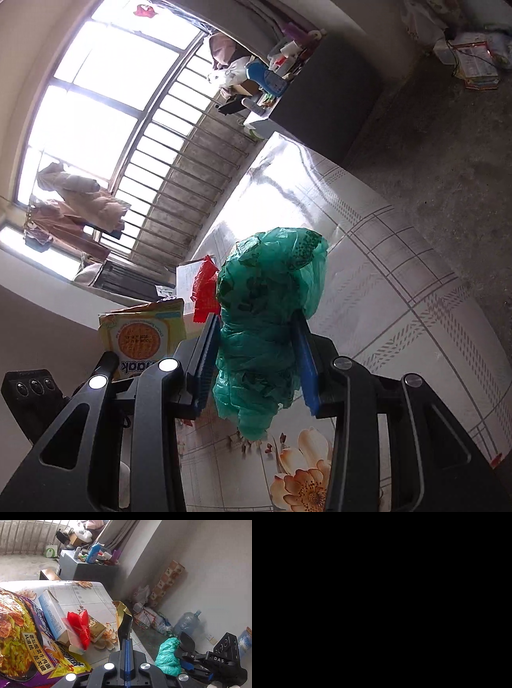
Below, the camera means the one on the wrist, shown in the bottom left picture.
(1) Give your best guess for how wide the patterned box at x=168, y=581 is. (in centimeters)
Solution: 17.5 centimeters
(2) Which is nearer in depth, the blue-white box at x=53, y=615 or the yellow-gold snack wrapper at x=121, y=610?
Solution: the yellow-gold snack wrapper
